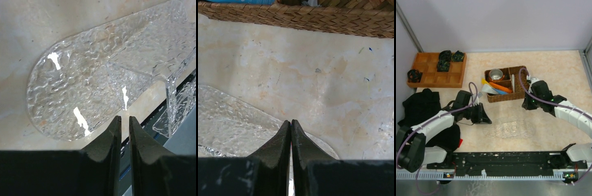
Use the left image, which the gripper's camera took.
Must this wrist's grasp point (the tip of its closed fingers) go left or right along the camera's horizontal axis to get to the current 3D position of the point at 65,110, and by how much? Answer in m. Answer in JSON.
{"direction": "left", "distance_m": 0.057}

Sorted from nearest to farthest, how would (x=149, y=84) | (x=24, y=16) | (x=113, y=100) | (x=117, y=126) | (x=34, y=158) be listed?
1. (x=34, y=158)
2. (x=117, y=126)
3. (x=24, y=16)
4. (x=113, y=100)
5. (x=149, y=84)

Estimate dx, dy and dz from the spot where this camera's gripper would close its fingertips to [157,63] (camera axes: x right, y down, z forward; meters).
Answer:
(0.034, -0.052, 0.017)

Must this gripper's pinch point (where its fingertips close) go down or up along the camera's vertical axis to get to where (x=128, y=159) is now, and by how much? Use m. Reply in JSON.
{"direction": "down", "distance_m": 0.094}

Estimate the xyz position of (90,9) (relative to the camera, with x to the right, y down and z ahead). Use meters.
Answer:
(-0.007, -0.085, 0.173)

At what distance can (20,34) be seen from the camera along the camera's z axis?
144 mm

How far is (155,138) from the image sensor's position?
91mm

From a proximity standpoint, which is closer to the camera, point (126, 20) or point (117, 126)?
point (117, 126)

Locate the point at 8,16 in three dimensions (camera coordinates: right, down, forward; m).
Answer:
(-0.063, -0.058, 0.135)

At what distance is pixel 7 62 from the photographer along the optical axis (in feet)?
0.476

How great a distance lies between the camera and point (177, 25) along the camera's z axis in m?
0.221

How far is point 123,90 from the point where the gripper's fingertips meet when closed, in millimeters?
100

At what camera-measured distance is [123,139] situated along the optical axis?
29.3cm

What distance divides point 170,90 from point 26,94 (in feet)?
0.417

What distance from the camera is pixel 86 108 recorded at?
21.2 centimetres

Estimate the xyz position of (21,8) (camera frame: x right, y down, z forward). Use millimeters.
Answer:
(-56, -66, 139)

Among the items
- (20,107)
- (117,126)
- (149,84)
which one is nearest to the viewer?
(117,126)

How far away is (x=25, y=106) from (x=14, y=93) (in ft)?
0.049

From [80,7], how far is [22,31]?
5.7 centimetres

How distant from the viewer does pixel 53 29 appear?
0.158m

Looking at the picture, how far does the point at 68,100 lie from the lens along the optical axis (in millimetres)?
192

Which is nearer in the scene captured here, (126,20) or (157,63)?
(157,63)

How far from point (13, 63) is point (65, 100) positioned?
60mm

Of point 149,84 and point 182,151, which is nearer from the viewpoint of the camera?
point 149,84

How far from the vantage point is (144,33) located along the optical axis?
0.734 feet

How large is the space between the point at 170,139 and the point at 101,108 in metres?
0.288

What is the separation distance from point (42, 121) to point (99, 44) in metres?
0.098
